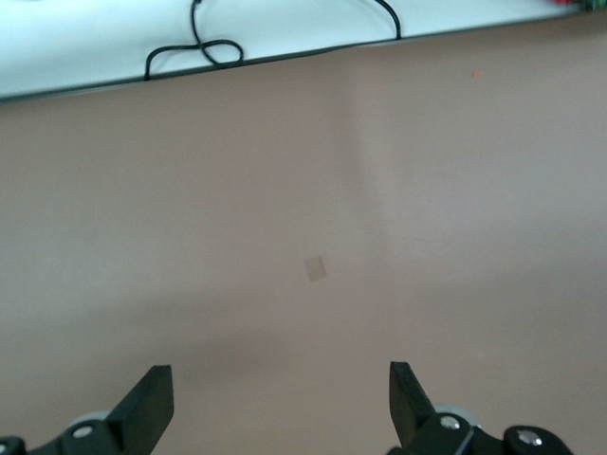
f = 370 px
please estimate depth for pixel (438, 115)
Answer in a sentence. I'd estimate 48.9 centimeters.
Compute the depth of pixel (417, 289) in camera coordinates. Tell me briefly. About 48.0 centimeters.
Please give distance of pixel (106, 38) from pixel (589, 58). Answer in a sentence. My estimate is 64.9 centimeters.
